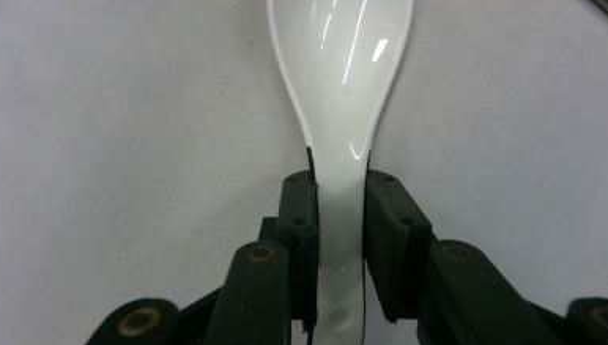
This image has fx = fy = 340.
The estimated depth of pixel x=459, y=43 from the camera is 112 mm.
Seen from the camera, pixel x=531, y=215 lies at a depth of 110 mm.
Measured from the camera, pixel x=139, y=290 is 111 mm away.
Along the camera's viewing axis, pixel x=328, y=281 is 94 mm out.
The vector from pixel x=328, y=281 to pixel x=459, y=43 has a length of 88 mm.
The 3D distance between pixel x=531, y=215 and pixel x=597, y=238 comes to 23 mm.
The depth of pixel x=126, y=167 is 113 mm.
